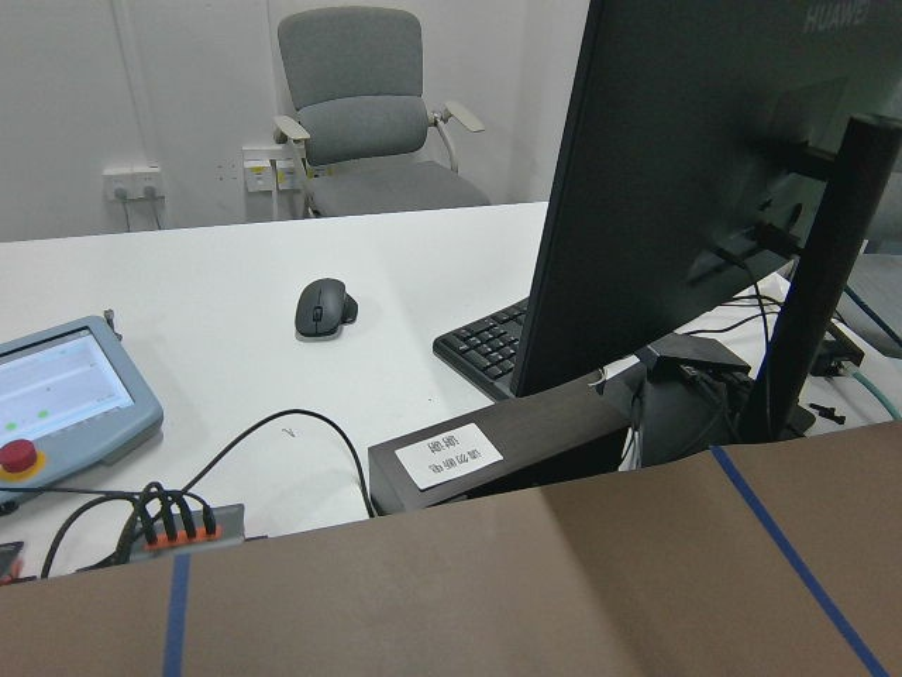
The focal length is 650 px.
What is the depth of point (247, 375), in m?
0.734
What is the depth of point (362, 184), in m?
1.943
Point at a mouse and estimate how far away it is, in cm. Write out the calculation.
Location: (327, 306)
Edge pixels: (298, 307), (357, 307)
Size in pixels = 357 − 298 = 59 px
Actual size ≈ 7.5 cm
Depth = focal length × actual size ÷ size in pixels = 650 × 7.5 ÷ 59 = 82.6 cm
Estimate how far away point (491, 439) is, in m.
0.574
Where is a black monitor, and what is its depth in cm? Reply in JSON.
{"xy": [709, 105], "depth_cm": 43.8}
